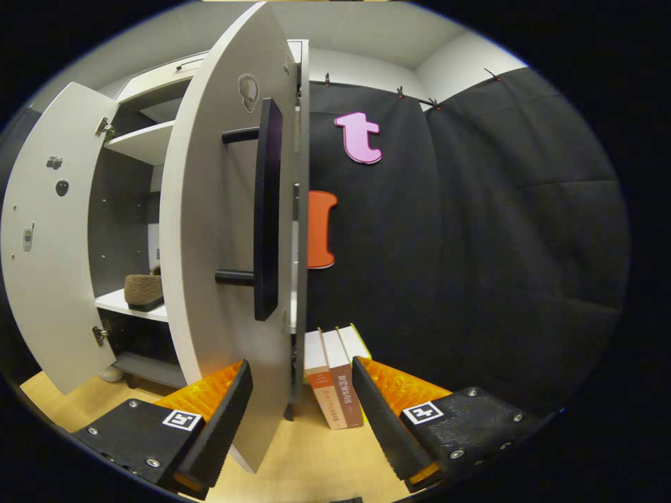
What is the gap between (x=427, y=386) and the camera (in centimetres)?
9.7

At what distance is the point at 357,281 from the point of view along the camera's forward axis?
2.924ft

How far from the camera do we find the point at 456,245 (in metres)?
0.885

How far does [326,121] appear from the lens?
32.50 inches

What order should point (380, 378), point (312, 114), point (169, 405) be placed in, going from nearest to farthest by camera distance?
point (169, 405)
point (380, 378)
point (312, 114)

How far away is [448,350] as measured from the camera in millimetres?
873

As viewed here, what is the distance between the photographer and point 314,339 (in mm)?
531

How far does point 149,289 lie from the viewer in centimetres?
33.2

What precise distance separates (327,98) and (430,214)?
0.768 meters

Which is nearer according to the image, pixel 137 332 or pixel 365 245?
pixel 137 332

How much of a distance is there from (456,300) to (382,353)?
426 mm

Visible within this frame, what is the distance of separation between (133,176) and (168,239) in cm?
64.2

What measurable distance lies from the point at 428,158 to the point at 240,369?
43.37 inches

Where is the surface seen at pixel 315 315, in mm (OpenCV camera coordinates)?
(-76, 300, 885)

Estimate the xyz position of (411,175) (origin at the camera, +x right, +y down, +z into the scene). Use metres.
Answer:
(0.348, -0.375, 0.900)

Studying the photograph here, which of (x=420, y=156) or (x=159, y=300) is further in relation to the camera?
(x=420, y=156)

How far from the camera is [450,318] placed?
2.895 ft

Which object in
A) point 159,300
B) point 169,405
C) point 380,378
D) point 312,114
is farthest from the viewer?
point 312,114

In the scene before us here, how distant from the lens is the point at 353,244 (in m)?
0.883

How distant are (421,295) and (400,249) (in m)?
0.253

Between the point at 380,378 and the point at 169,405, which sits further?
the point at 380,378

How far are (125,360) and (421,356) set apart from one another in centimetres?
119.1

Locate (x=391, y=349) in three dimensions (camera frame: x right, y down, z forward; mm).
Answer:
(279, 505, 921)
